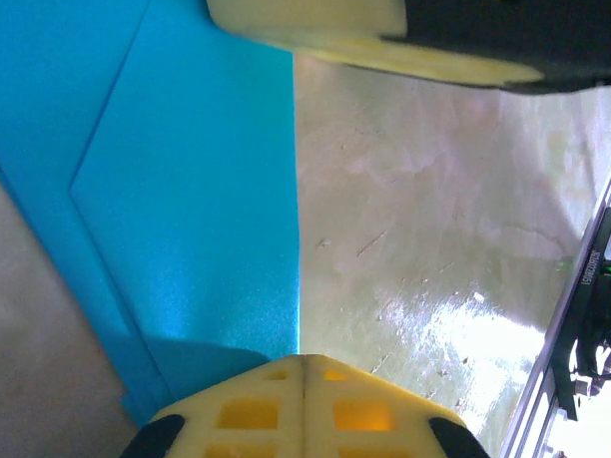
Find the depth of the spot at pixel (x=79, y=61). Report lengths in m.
about 0.061 m

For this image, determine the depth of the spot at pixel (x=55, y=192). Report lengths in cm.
about 6.0 cm

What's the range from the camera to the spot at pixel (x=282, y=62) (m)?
about 0.089 m

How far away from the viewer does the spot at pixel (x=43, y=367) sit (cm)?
about 6.0 cm

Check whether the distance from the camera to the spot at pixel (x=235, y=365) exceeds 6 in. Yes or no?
no

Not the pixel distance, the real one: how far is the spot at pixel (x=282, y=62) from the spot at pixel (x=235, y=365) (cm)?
about 6.9 cm

